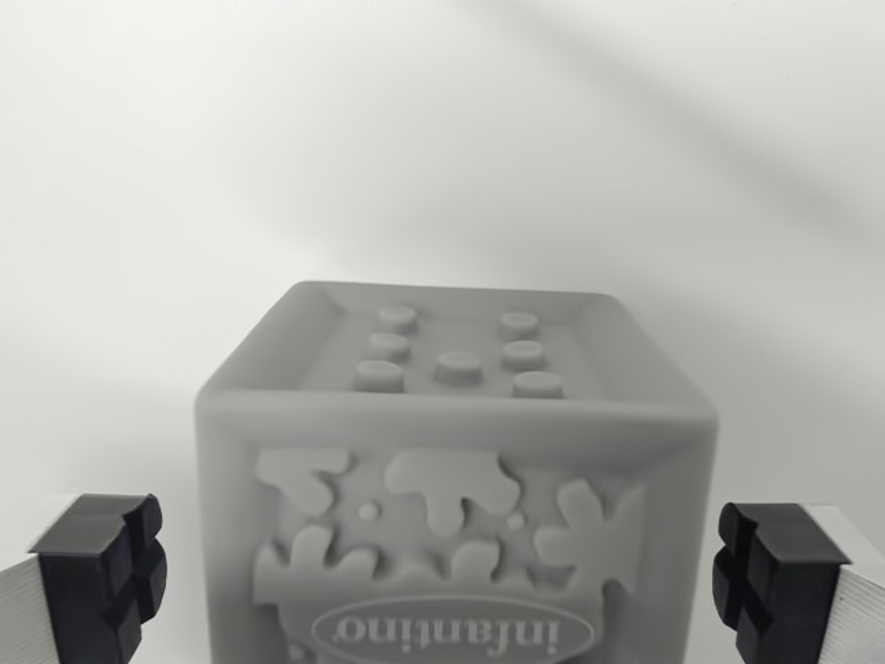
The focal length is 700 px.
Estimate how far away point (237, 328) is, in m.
0.119
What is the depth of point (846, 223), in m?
0.114
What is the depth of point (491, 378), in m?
0.089
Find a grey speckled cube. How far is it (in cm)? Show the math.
Position in the image: (450, 473)
Opposite edges: (201, 473), (708, 473)
Size in pixels = 708 - 201 = 507 px
Real size ≈ 5.3 cm
Distance from the camera = focal length * real size / size in pixels = 700 * 5.3 / 507 = 7.3 cm
